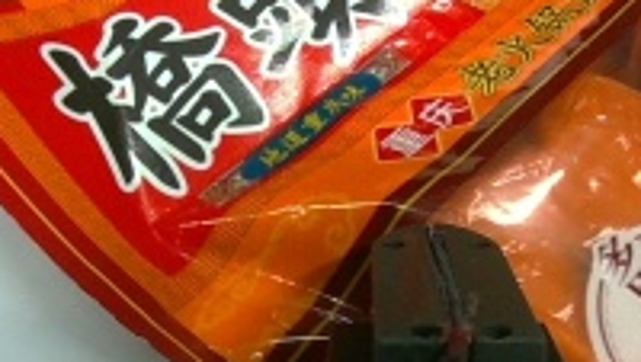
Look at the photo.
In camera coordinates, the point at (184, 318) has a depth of 0.11 meters.
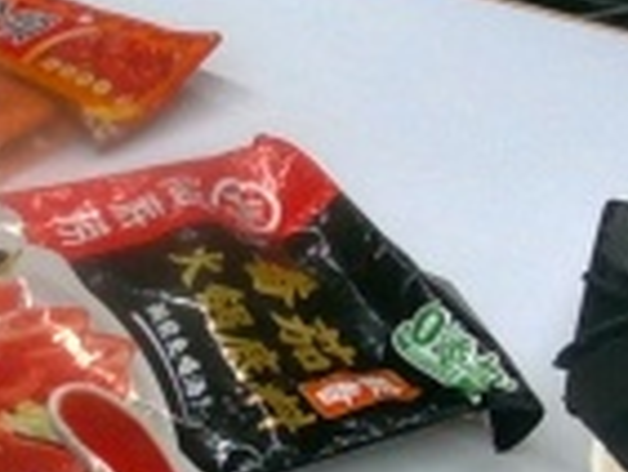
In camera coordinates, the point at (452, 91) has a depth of 0.49 meters.
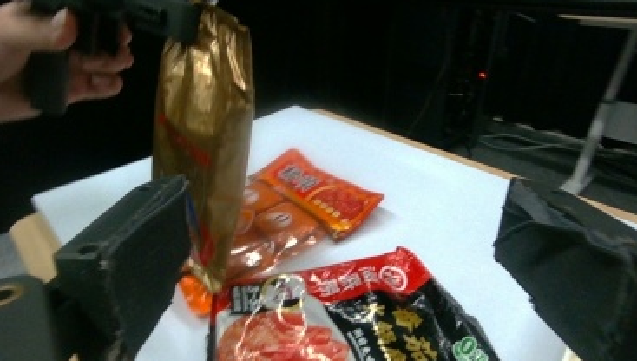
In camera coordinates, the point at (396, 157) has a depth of 0.61 meters.
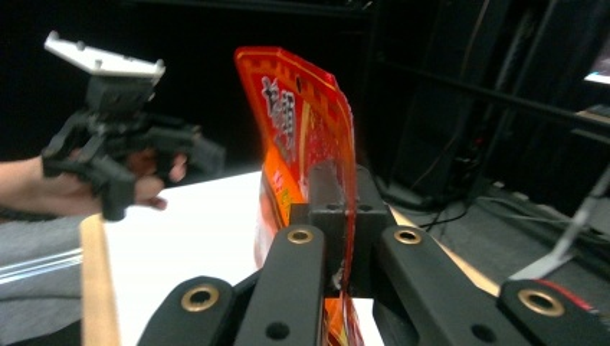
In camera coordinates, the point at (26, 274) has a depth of 1.20 meters.
